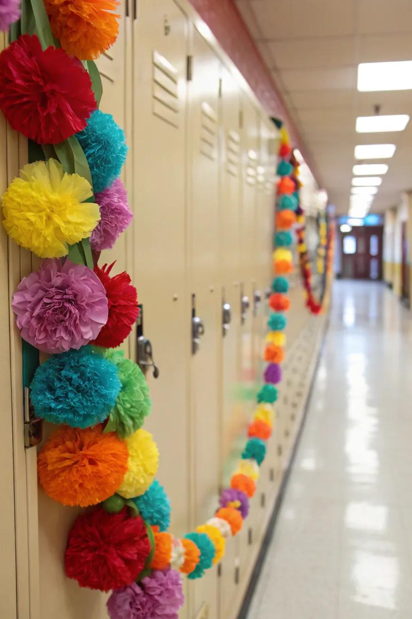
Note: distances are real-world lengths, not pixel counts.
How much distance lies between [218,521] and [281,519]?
1.81 m

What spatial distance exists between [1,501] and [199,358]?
46.6 inches

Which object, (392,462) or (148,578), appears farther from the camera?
(392,462)

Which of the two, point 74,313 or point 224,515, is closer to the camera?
point 74,313

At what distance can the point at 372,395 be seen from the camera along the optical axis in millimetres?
6783

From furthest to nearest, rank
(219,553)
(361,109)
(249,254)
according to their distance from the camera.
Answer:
(361,109) → (249,254) → (219,553)

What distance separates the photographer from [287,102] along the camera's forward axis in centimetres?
659

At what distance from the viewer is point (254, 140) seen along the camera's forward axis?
3.19 metres

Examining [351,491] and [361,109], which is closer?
[351,491]

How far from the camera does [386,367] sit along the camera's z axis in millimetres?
8282

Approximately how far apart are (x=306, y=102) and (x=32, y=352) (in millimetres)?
6050

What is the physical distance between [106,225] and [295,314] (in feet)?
15.1

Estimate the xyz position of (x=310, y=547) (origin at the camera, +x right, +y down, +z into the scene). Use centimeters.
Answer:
(56, 128, 342)

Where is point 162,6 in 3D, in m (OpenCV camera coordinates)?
(-0.12, -0.81, 1.69)

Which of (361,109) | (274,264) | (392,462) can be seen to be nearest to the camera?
(274,264)

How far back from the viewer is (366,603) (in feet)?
9.35

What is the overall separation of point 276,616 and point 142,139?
2199 mm

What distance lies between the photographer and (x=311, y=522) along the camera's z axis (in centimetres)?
372

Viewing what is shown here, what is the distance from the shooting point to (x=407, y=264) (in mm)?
18176

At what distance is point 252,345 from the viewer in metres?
3.20

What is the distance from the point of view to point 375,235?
31.1 metres

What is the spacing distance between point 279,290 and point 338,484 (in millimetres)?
1437

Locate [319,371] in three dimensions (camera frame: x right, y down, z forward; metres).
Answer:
(1.48, 0.81, 8.25)
